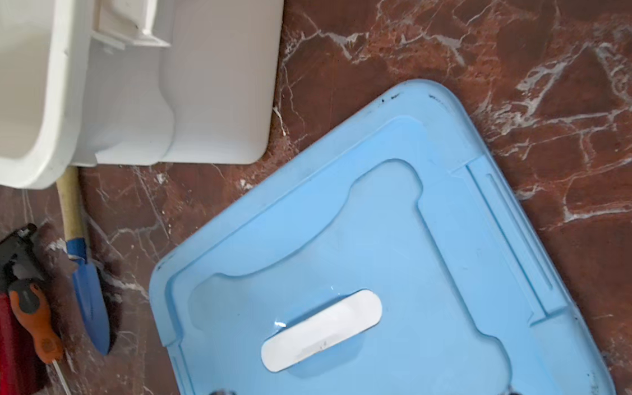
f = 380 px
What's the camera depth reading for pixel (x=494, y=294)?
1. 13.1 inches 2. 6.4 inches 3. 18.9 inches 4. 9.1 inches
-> 4. 9.1 inches
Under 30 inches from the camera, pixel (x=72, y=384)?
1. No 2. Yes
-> 2. Yes
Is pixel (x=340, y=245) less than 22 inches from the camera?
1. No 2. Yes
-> 2. Yes
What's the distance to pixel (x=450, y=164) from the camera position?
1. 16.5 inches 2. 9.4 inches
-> 2. 9.4 inches
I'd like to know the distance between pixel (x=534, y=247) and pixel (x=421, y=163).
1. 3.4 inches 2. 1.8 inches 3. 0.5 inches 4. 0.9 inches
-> 1. 3.4 inches
